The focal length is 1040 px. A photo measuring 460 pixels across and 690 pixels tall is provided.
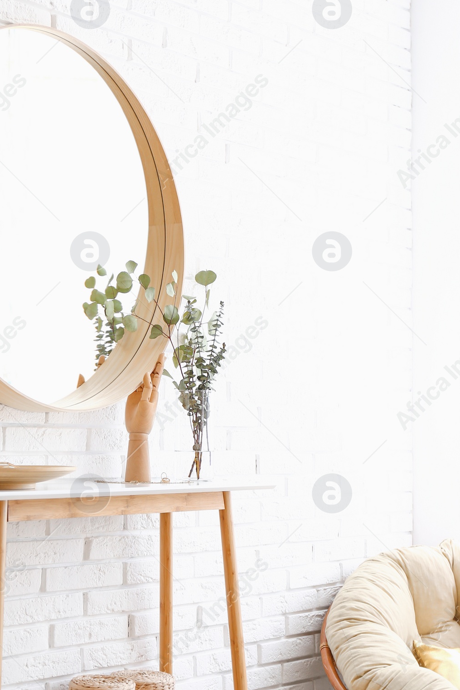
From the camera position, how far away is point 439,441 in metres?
3.41

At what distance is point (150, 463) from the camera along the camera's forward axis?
2.28 metres

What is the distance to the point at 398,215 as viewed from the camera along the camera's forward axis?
347cm

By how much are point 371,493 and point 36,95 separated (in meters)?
1.67

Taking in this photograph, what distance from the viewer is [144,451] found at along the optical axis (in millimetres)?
2230

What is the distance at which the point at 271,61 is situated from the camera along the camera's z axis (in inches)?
115

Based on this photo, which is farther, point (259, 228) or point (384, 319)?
point (384, 319)

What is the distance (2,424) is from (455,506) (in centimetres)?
177

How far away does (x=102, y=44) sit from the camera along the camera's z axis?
2.39 m

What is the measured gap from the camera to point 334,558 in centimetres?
305

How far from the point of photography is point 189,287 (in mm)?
2585

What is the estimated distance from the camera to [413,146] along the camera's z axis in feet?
11.7

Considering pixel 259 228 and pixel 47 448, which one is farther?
pixel 259 228

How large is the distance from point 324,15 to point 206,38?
61 cm

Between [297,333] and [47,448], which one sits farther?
[297,333]

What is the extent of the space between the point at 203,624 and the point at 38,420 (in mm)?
741

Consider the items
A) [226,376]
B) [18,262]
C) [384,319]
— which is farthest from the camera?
[384,319]

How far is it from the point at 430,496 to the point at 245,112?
4.63 feet

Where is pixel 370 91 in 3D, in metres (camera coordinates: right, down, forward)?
(0.45, -0.81, 3.35)

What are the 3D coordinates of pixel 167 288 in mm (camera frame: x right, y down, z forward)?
(-144, -131, 2408)

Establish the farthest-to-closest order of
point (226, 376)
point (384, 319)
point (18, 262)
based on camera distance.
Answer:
1. point (384, 319)
2. point (226, 376)
3. point (18, 262)

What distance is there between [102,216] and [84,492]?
2.40ft

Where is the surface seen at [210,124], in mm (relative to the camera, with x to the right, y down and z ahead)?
(-50, -570, 2699)
